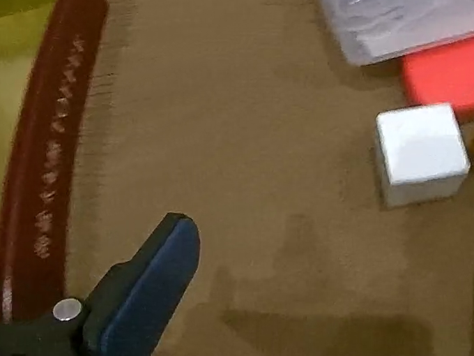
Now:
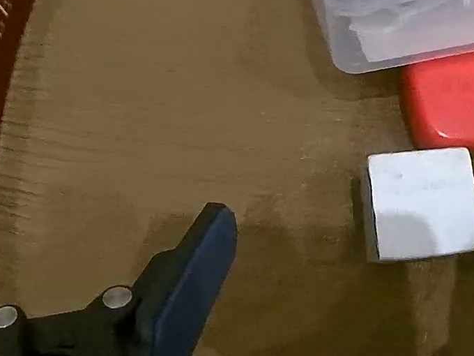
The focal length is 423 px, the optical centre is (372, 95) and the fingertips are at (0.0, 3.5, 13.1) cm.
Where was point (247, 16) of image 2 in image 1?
[279, 39]
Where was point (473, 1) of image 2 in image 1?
[442, 5]
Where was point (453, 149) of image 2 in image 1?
[439, 106]
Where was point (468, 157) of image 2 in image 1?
[450, 110]
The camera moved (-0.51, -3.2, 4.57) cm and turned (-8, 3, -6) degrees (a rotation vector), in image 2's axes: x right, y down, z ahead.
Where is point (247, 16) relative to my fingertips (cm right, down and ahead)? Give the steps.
Match in image 1: (279, 39)
Lens distortion: small
With the camera's turn undone = (279, 39) rotated by (8, -3, 6) degrees = (262, -35)
Disparity in y = -35 - 16 = -51 px
Pixels from centre = -35 - 95 = -130 px
Depth = (focal length · move down - pixels from centre · move ahead) / disparity = (423 · (-3.2) - (-130) · 4.57) / (-51) = (-1353.6 - (-594.1)) / (-51) = -759.5 / (-51) = 14.9 cm
Right of the camera ≈ -4.6 cm
Down from the camera ≈ -2.9 cm
Offset = (right, down, depth) - fingertips = (-4.6, -2.9, 14.9) - (0.0, 3.5, 13.1) = (-4.6, -6.4, 1.8) cm
Between the fingers? no
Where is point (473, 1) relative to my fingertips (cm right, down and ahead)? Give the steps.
Match in image 1: (442, 5)
Lens distortion: small
With the camera's turn undone = (442, 5) rotated by (8, -3, 6) degrees = (434, -51)
Disparity in y = -51 - 1 = -52 px
Pixels from centre = -51 - 95 = -146 px
Depth = (focal length · move down - pixels from centre · move ahead) / disparity = (423 · (-3.2) - (-146) · 4.57) / (-52) = (-1353.6 - (-667.22)) / (-52) = -686.38 / (-52) = 13.2 cm
Right of the camera ≈ 3.3 cm
Down from the camera ≈ -3.0 cm
Offset = (right, down, depth) - fingertips = (3.3, -3.0, 13.2) - (0.0, 3.5, 13.1) = (3.3, -6.5, 0.1) cm
Between the fingers? no
